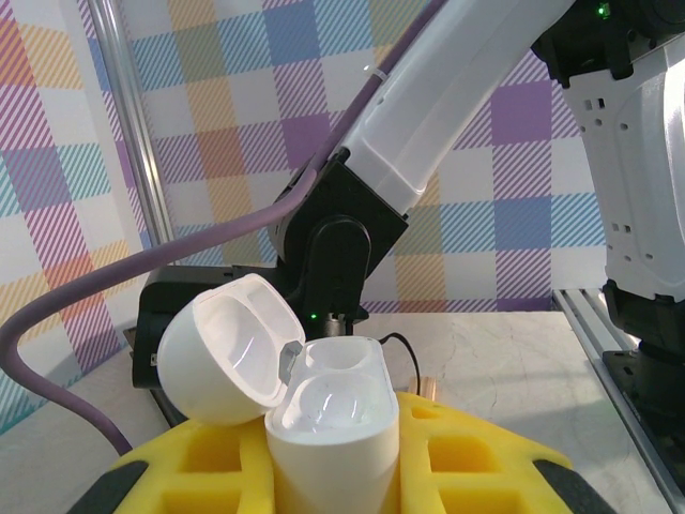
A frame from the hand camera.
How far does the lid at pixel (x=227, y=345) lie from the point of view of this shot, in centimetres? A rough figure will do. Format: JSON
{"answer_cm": 7}
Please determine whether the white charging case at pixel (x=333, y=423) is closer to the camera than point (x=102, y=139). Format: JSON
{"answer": true}
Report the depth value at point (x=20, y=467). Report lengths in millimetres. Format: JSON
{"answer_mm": 460}
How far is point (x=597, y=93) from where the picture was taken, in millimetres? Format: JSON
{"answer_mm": 297}
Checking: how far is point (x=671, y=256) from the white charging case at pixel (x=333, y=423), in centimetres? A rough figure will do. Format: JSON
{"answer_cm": 37}
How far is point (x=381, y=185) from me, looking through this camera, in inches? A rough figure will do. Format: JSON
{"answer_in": 9}
